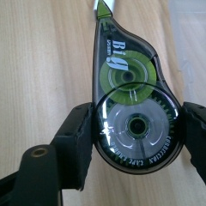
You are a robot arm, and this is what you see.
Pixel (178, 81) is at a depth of 18.0 cm.
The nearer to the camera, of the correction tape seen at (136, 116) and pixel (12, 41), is the correction tape seen at (136, 116).
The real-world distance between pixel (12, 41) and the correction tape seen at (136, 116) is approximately 17.0 cm.
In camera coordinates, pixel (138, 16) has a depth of 20.4 cm.
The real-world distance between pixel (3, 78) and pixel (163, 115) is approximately 16.2 cm.
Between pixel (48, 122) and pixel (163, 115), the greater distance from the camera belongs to pixel (48, 122).
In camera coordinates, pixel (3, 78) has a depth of 18.7 cm.
